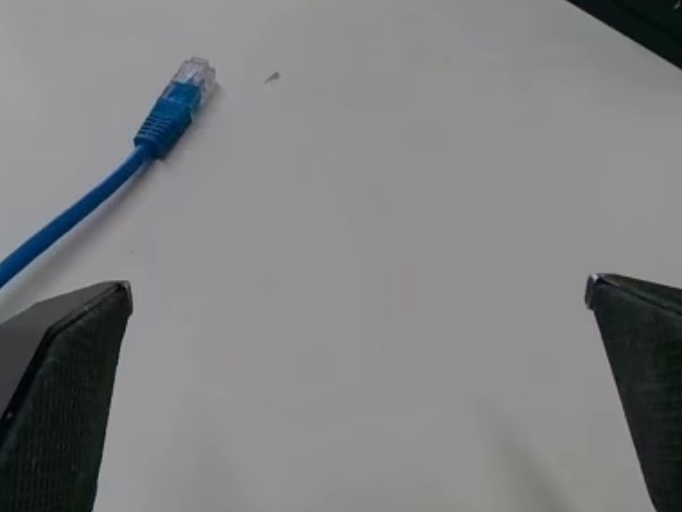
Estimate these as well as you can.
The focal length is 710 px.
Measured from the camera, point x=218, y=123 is 23 centimeters away.
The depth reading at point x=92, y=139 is 22 centimeters.
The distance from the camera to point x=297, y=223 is 21 centimeters.
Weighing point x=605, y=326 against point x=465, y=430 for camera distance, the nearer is point x=605, y=326.
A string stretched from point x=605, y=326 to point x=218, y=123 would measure 16 centimeters.
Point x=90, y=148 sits 22 centimeters from the camera.
